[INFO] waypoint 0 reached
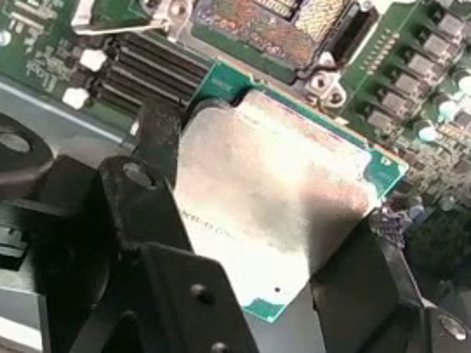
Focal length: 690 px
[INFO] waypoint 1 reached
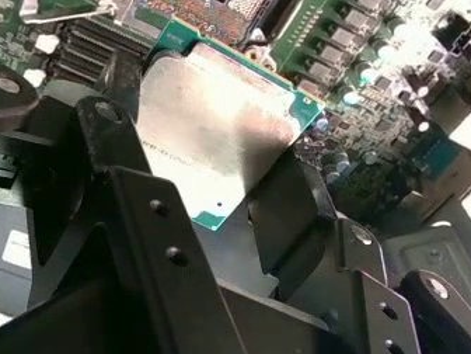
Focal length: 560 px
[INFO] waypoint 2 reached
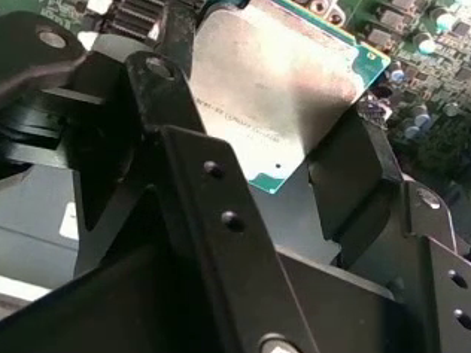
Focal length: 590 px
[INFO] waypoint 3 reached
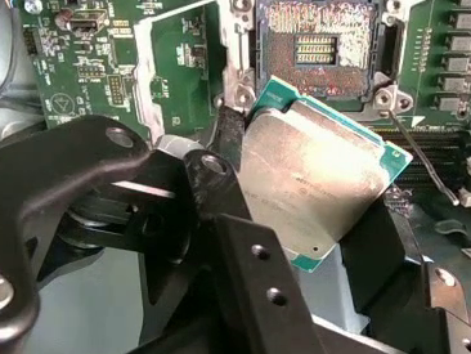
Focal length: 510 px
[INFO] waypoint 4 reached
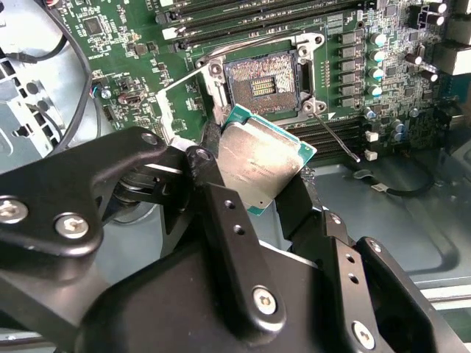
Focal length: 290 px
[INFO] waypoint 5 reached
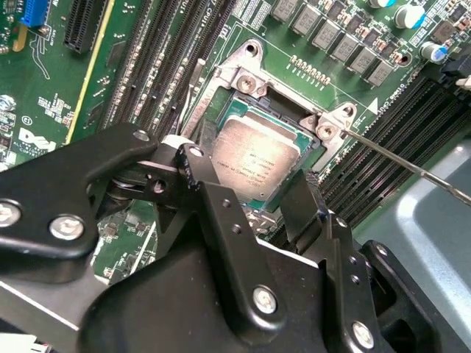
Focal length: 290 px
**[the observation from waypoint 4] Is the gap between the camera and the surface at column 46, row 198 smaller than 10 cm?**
Yes

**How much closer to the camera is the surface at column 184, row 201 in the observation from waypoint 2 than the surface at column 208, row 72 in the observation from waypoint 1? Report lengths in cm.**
5.4

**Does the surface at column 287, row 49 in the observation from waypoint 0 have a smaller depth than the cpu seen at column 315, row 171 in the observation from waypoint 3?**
No

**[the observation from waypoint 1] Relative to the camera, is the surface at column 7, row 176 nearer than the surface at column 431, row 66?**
Yes

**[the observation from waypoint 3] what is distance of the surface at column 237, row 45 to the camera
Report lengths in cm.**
24.6

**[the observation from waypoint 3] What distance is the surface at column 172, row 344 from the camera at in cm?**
7.2

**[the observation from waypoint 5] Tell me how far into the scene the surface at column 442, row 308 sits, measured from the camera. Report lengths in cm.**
12.6

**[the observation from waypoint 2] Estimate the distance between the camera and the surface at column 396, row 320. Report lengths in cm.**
9.3

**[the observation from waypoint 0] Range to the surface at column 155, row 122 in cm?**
14.5

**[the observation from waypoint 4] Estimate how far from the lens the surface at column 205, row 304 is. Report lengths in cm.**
6.4

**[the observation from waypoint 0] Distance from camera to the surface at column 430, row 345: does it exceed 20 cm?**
No

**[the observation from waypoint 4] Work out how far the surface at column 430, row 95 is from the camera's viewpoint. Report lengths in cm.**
24.9

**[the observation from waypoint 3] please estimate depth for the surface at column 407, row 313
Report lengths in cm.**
10.7

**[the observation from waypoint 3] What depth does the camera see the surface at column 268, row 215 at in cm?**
14.8

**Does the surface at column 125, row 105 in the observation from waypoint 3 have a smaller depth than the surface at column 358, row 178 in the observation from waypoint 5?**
No

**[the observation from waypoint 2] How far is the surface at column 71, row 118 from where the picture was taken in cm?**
10.8

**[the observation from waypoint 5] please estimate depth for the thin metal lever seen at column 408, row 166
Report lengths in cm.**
10.4

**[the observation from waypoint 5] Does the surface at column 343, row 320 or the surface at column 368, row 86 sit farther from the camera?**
surface at column 368, row 86

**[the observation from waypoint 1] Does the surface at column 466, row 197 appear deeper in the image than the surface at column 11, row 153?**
Yes

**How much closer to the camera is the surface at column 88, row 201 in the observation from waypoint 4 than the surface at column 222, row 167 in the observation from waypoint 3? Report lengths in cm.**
4.7

